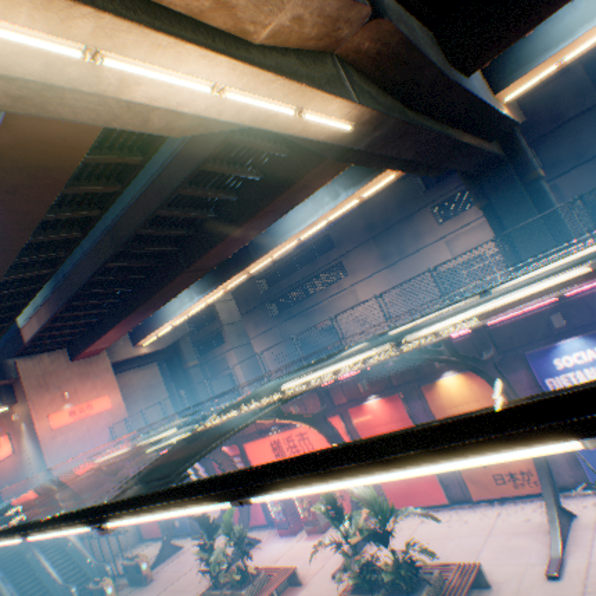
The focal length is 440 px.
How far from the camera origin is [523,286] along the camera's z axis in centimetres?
469

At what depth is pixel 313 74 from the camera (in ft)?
32.2

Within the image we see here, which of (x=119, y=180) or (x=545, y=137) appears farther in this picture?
(x=545, y=137)

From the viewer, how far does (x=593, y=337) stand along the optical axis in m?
13.3

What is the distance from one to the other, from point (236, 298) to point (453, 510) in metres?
38.6

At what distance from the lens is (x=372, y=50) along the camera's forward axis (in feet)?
37.5

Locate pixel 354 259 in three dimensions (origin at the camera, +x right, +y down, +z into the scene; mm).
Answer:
(5207, -3671, 41728)

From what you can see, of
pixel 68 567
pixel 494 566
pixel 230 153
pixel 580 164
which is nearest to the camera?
pixel 494 566

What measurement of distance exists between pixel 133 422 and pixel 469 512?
2978 cm

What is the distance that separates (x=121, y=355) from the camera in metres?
36.6

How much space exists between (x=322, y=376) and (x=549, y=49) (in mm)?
17332

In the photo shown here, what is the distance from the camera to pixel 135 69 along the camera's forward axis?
6.75 meters

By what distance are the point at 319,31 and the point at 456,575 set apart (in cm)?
1362

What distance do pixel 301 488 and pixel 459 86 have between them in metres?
14.7

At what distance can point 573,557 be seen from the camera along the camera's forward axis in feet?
38.1

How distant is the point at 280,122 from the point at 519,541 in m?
13.3

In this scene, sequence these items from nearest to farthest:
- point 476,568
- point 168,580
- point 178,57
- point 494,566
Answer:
point 178,57 < point 476,568 < point 494,566 < point 168,580

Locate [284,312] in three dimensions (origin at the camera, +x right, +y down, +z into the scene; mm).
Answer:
(-1501, 1469, 47948)

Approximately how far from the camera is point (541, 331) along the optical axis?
559 inches

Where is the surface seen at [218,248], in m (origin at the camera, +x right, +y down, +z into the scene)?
(-4.03, -2.51, 22.08)

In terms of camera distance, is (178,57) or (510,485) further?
(510,485)

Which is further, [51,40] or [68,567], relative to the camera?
[68,567]

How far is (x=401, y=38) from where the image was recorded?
37.0 feet
